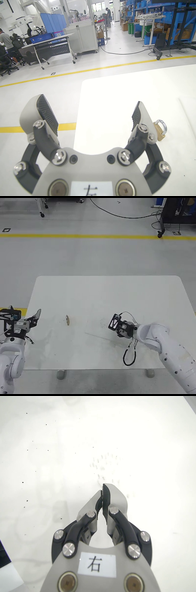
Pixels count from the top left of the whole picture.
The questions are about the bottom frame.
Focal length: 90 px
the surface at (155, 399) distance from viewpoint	20.1 centimeters
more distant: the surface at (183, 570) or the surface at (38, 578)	the surface at (183, 570)
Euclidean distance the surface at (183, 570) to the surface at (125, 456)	28.4 centimeters
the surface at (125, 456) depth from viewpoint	17.7 centimeters
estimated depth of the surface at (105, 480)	16.9 centimeters
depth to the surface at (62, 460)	16.5 centimeters
